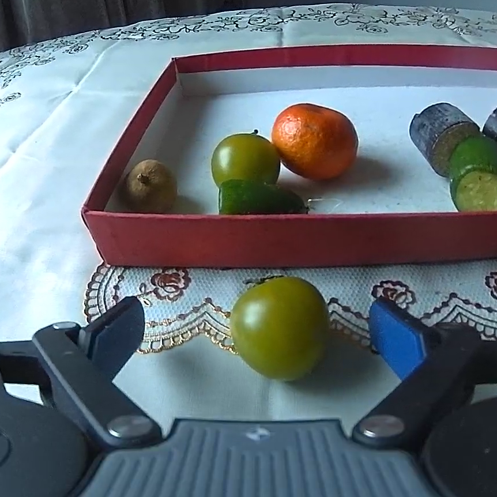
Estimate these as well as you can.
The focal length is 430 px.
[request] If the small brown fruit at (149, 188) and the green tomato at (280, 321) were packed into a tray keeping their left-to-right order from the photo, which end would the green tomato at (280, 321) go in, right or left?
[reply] right
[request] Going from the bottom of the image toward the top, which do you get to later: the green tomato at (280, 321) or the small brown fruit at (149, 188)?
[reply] the small brown fruit
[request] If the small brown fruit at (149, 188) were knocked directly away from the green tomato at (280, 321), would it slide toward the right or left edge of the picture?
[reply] left
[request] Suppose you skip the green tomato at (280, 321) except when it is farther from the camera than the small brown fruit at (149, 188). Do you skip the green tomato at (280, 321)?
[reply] yes
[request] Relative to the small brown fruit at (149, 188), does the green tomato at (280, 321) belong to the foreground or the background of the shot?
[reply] the foreground
